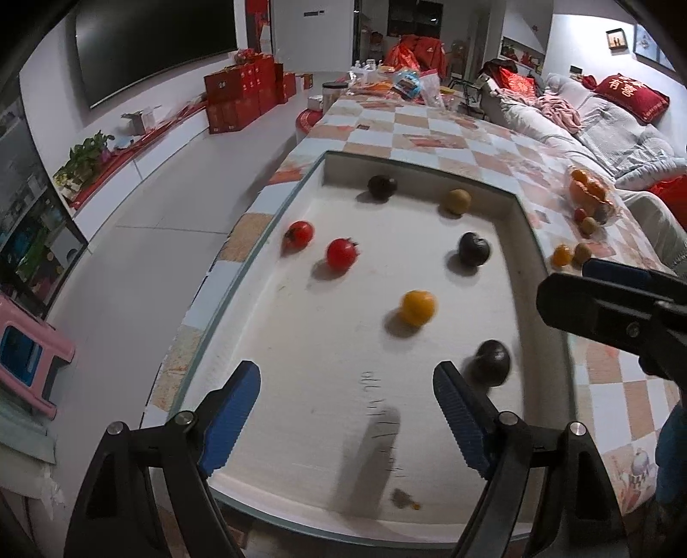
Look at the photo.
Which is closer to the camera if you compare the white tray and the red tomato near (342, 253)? white tray
